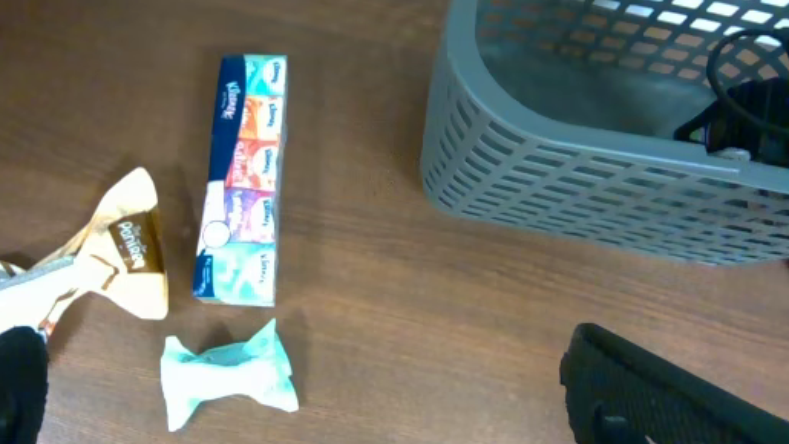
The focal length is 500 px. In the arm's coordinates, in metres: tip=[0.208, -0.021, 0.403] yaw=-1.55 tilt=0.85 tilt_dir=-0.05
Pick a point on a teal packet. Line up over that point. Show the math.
Teal packet: at (230, 372)
Going straight down, the gripper lands at: (290, 379)
Offset right in the picture ≈ -0.052 m
Offset up in the picture ≈ 0.004 m
Picture right, in the arm's axes = (cos(yaw), sin(yaw)) = (cos(-1.55), sin(-1.55)) = (0.021, -1.000)
Picture up, in the arm's axes = (-sin(yaw), cos(yaw)) = (1.000, 0.021)
Move = offset right × picture right + offset up × picture up = -0.052 × (0.021, -1.000) + 0.004 × (1.000, 0.021) = (0.003, 0.052) m
Target = tip + move = (0.208, -0.021) + (0.003, 0.052) = (0.211, 0.031) m
Length of the move = √(0.003² + 0.052²) = 0.052 m
Lined up to begin with (within 0.02 m)? 0.052 ≥ 0.02, so no
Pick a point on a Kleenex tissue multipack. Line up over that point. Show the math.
Kleenex tissue multipack: at (242, 176)
Going straight down, the gripper lands at: (290, 379)
Offset right in the picture ≈ -0.053 m
Offset up in the picture ≈ 0.186 m
Picture right, in the arm's axes = (cos(yaw), sin(yaw)) = (cos(-1.55), sin(-1.55)) = (0.021, -1.000)
Picture up, in the arm's axes = (-sin(yaw), cos(yaw)) = (1.000, 0.021)
Move = offset right × picture right + offset up × picture up = -0.053 × (0.021, -1.000) + 0.186 × (1.000, 0.021) = (0.185, 0.057) m
Target = tip + move = (0.208, -0.021) + (0.185, 0.057) = (0.393, 0.036) m
Length of the move = √(0.185² + 0.057²) = 0.194 m
Lined up to begin with (within 0.02 m)? 0.194 ≥ 0.02, so no
